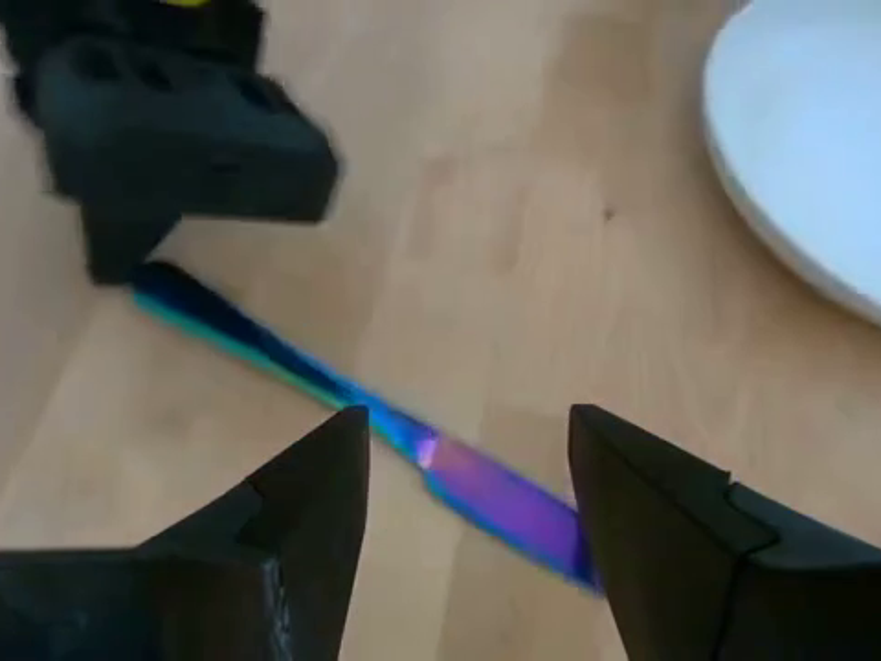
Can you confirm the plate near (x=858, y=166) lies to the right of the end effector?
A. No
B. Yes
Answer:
B.
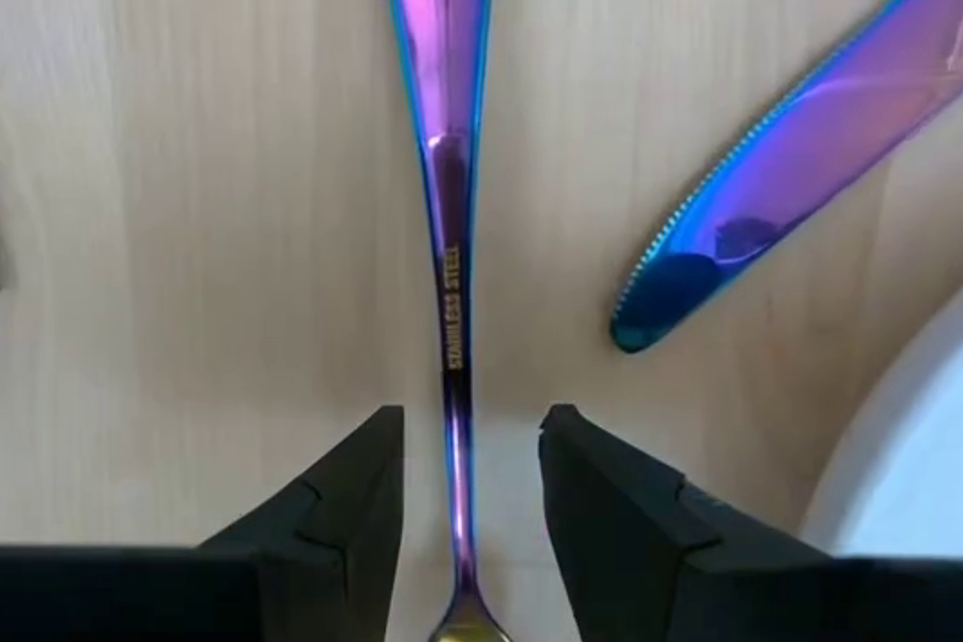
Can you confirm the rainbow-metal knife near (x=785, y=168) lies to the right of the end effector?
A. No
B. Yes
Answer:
B.
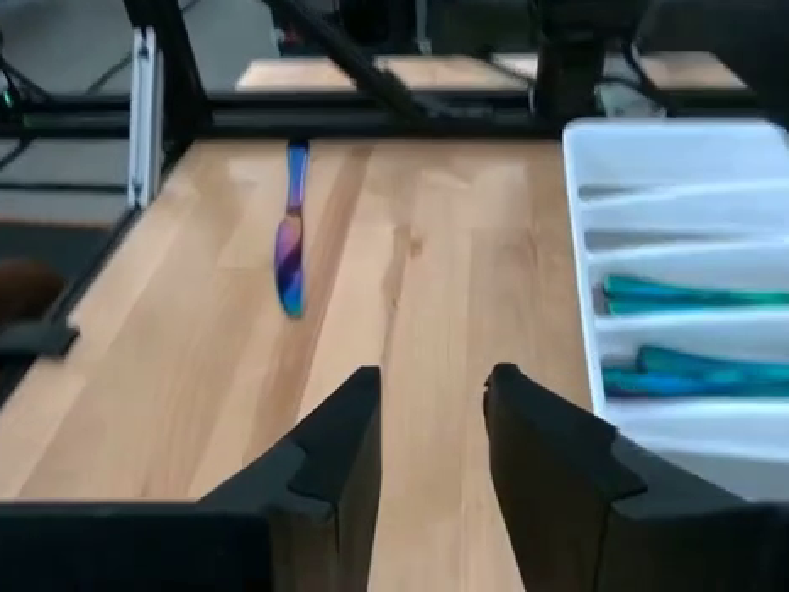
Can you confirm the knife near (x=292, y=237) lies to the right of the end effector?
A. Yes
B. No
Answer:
B.
